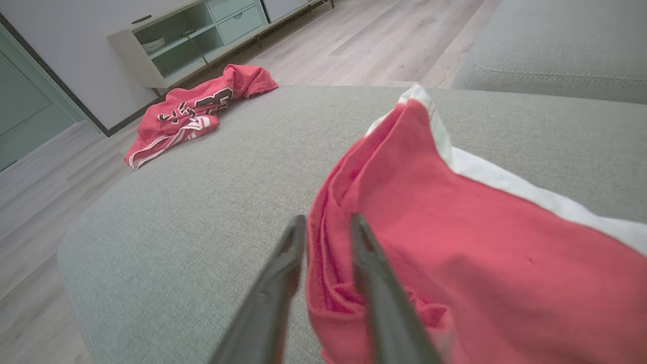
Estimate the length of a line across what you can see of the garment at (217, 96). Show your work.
Actual size ~ 28.0 cm
Edges: (136, 138), (267, 71)
Apparent size = sqrt((267 - 136)**2 + (138 - 71)**2) = 147 px
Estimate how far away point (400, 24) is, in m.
1.699
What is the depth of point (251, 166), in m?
0.305
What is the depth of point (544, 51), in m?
0.369
